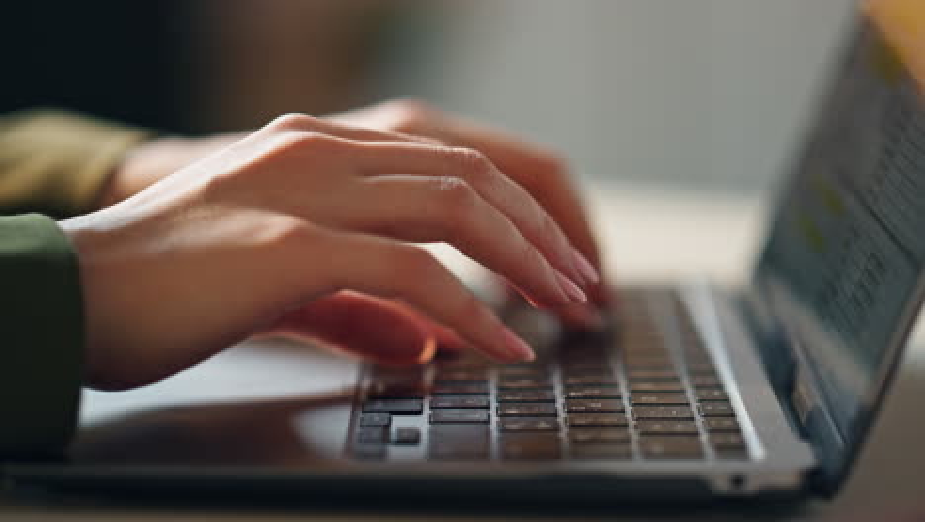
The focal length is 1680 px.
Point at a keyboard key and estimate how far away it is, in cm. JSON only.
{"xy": [530, 445], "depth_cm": 44.7}
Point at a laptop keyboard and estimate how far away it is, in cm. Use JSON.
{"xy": [558, 396], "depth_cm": 49.4}
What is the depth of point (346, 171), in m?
0.472
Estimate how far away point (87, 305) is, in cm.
44.3
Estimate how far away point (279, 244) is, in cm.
45.1
